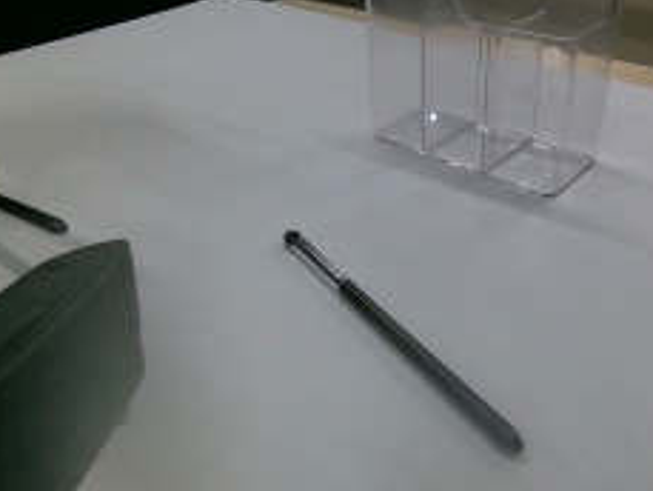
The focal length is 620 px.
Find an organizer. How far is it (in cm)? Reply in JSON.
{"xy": [491, 32], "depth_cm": 30.1}
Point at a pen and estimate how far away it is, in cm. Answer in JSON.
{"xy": [474, 409], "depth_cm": 20.8}
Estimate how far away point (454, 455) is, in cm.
19.9
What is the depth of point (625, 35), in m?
1.488
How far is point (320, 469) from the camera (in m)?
0.196
